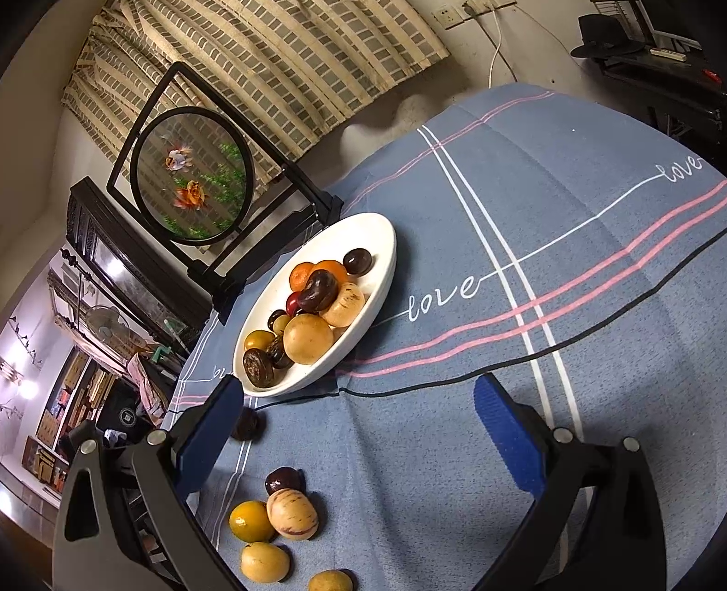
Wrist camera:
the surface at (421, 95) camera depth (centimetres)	82.5
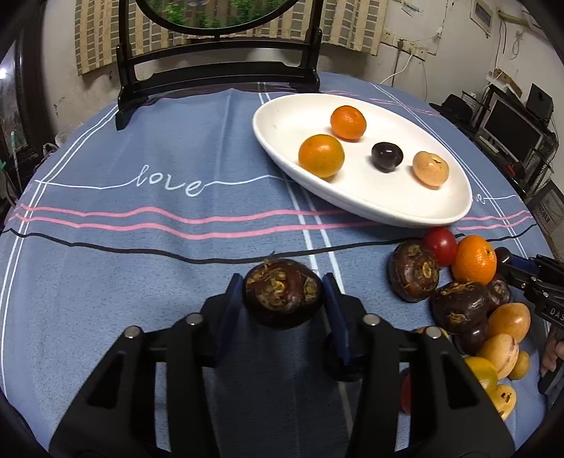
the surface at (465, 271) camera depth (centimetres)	11.9
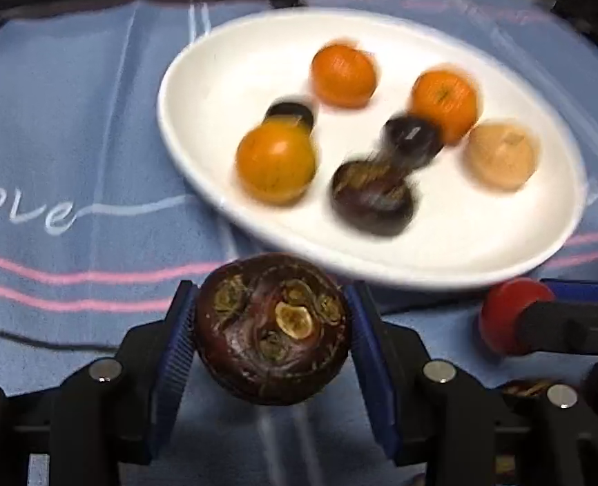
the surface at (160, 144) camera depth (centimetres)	22.1
